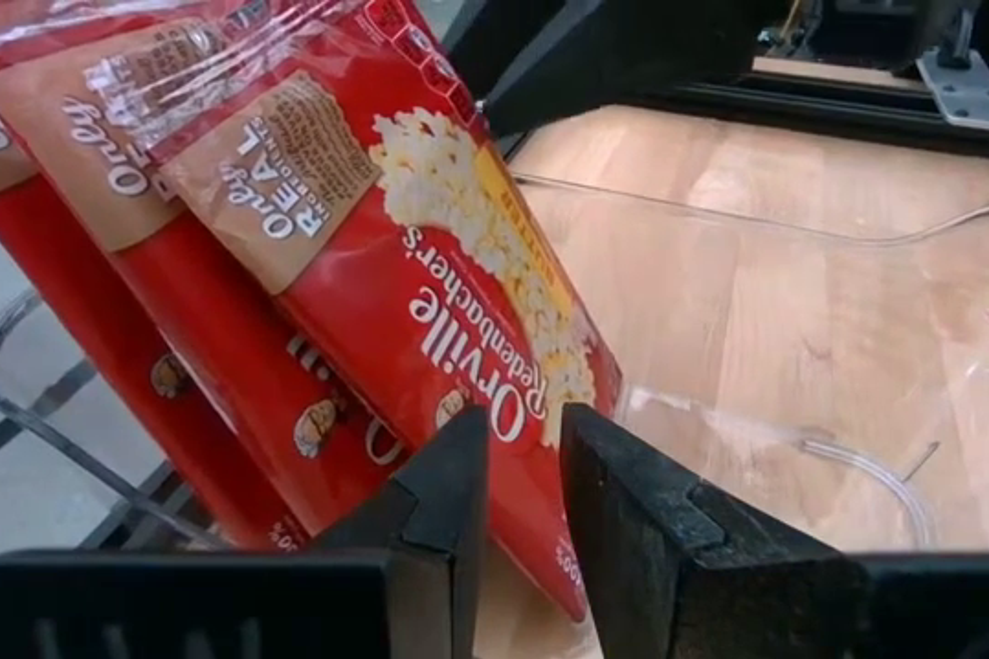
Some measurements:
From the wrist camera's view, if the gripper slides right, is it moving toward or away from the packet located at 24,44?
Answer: away from
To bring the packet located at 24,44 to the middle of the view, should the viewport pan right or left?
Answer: left
